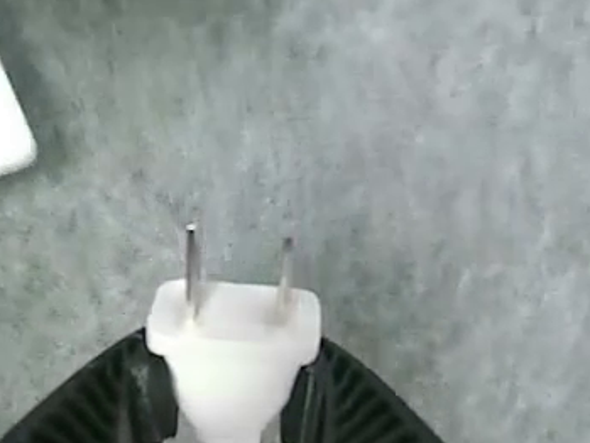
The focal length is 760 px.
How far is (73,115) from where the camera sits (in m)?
0.18

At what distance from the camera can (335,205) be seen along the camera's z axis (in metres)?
0.21

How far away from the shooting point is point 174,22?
18.9cm

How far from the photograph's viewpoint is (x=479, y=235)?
0.772ft

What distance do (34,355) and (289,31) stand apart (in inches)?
4.18

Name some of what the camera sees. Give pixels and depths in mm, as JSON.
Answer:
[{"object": "white two-prong plug", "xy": [230, 337], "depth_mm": 108}]

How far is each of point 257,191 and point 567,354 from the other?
126mm

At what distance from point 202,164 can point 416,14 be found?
0.07 metres

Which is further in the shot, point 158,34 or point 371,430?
point 158,34

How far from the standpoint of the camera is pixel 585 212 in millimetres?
249

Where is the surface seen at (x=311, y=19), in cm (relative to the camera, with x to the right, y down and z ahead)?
(0.4, -5.3, 20.1)

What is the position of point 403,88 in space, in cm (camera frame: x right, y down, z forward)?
(3.0, -3.7, 21.6)

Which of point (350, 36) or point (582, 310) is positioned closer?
point (350, 36)

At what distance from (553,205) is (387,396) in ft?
0.50

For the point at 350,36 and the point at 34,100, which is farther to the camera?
the point at 350,36

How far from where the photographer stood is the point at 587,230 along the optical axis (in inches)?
9.88

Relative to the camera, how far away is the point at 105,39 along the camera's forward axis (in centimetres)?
18.3

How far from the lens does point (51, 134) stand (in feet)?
0.60
